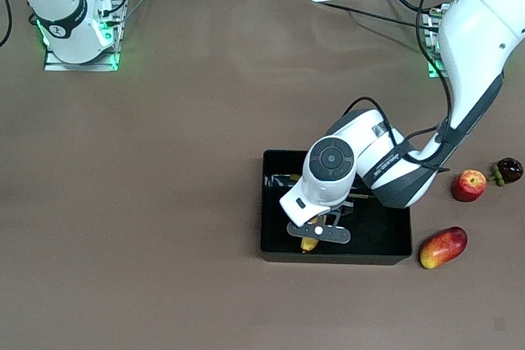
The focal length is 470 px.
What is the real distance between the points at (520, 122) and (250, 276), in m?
0.787
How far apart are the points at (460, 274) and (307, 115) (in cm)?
53.9
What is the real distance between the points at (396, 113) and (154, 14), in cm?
72.0
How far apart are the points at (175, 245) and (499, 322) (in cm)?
74.7
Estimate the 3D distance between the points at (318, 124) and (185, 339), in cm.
61.7
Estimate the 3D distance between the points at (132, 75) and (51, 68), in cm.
22.0
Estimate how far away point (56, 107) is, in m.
1.222
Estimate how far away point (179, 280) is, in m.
1.076
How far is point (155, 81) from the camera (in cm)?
125.0
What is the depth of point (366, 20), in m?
1.313
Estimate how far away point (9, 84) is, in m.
1.243
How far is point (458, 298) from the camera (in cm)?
106.5
